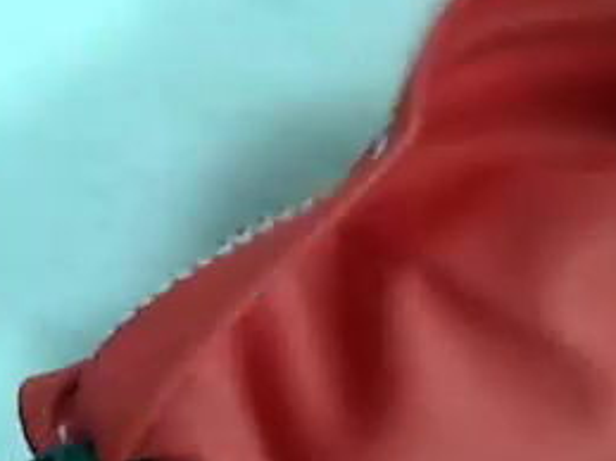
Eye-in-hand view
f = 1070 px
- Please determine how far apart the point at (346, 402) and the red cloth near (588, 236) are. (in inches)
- Around 1.5 in.
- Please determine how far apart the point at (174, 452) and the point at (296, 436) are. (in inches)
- Around 0.7 in.
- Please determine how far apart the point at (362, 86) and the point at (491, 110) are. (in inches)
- Around 0.7 in.
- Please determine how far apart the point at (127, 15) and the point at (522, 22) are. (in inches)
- Around 2.1 in.
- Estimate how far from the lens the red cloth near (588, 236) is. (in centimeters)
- Around 14.6 cm.
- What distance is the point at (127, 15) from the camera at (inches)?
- Around 6.1 in.
